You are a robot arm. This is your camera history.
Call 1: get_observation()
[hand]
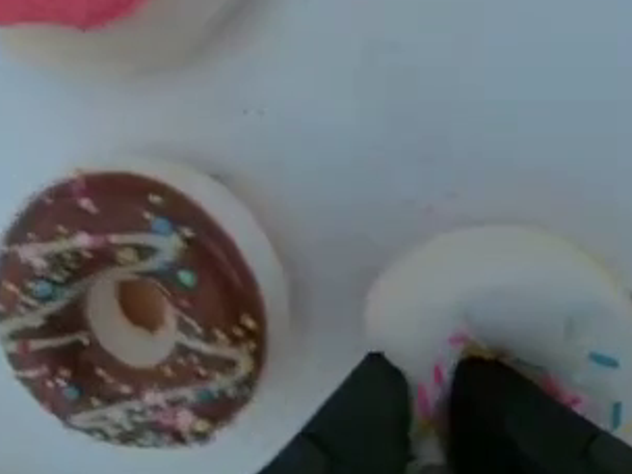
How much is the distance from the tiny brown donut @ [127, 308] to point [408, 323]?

48 mm

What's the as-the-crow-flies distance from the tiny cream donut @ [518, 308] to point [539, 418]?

25 mm

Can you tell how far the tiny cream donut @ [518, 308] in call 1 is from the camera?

100 mm

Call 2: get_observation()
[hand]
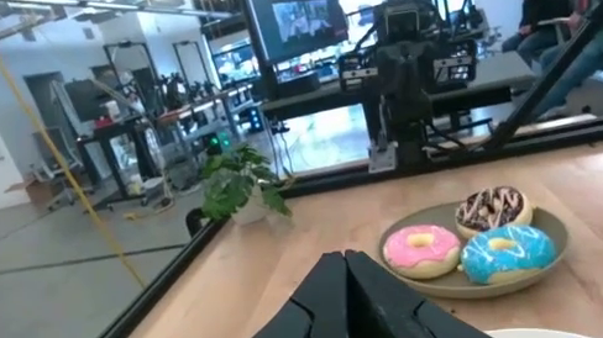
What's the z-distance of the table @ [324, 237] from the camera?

599 mm

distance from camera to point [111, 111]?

4312 mm

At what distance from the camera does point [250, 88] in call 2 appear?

4703 mm

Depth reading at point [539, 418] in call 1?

77 mm

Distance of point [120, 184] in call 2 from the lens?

4098 mm

